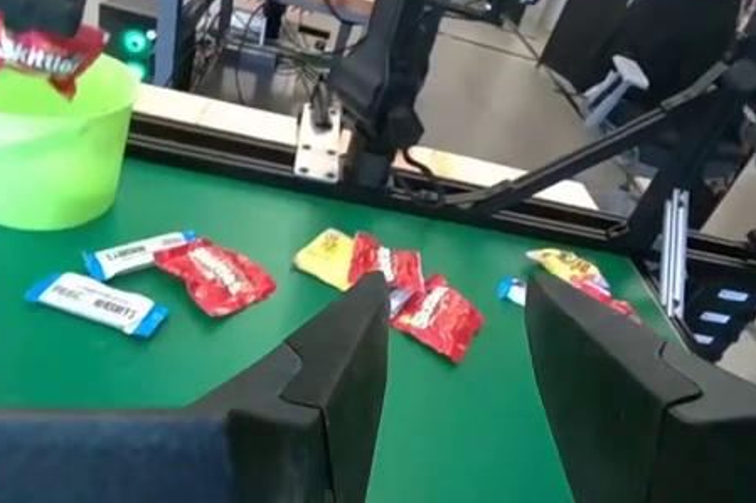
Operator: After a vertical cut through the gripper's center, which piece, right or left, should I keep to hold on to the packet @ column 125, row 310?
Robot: left
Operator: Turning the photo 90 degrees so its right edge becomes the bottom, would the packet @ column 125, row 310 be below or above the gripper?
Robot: above
